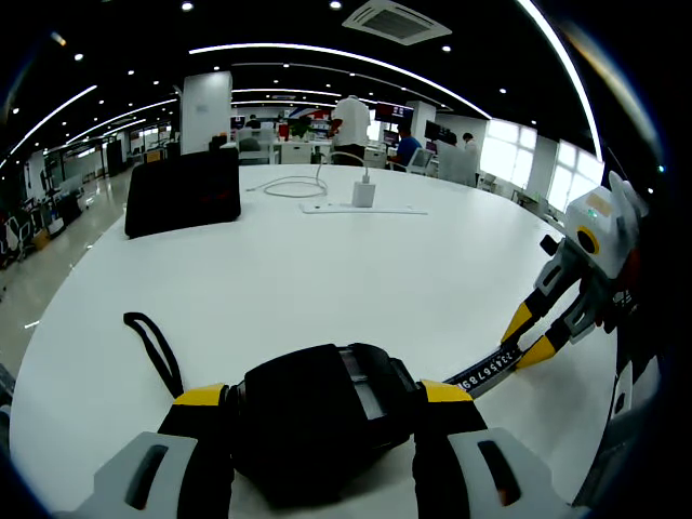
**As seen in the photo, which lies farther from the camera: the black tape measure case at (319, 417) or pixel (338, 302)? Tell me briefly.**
Pixel (338, 302) lies farther out.

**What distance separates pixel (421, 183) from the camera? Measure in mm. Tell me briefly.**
I'd estimate 879 millimetres.

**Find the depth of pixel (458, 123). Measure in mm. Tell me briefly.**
Estimated at 4841 millimetres.

